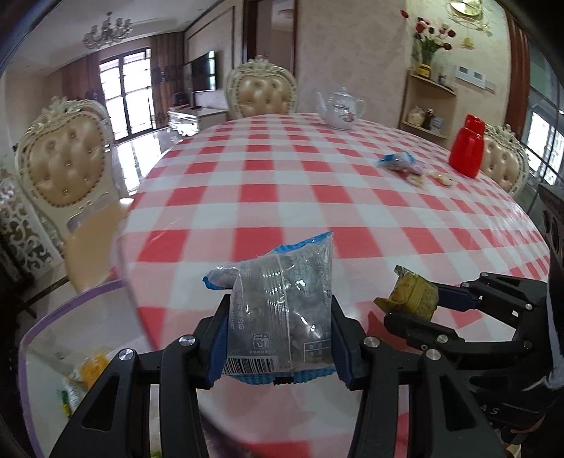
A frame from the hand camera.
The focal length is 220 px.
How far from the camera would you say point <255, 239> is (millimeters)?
~238 millimeters.
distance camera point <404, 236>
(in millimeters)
~257 millimeters.
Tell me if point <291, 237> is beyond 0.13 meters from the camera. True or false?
True.
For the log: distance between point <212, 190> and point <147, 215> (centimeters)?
~10.6 centimeters.
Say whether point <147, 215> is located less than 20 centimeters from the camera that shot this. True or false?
False.
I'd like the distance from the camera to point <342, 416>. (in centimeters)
~11.0 centimeters.
